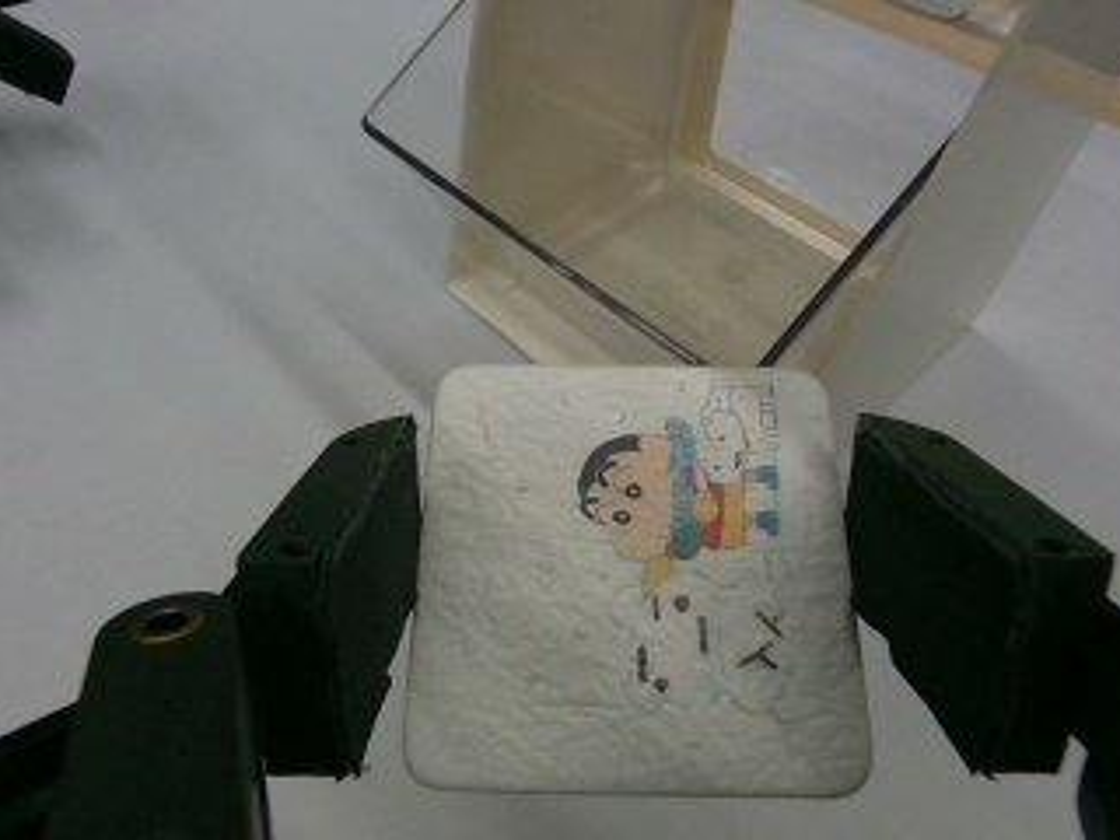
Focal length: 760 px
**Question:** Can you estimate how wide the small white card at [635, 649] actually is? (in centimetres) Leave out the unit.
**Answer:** 4.9

